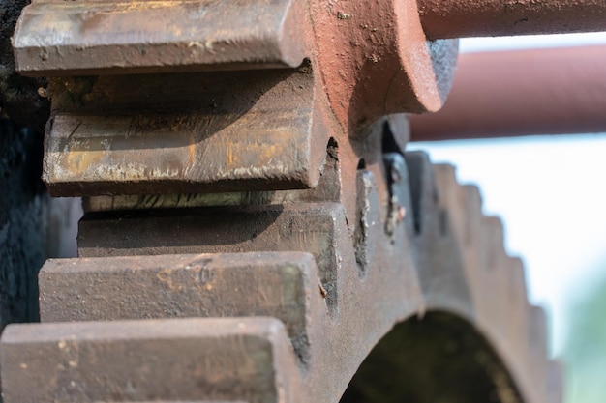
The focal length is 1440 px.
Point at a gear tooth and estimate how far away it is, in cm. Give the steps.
Pixel: (184, 289)
Edge pixels: (41, 287), (318, 293)
Size in the image = √((318 - 41)² + (293 - 287)²) = 277 px
True size ≈ 9.5 cm
Distance = focal length × true size / size in the image = 1440 × 9.5 / 277 = 49.4 cm
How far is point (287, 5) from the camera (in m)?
0.479
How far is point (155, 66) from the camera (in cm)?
47.7
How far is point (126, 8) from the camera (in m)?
0.491
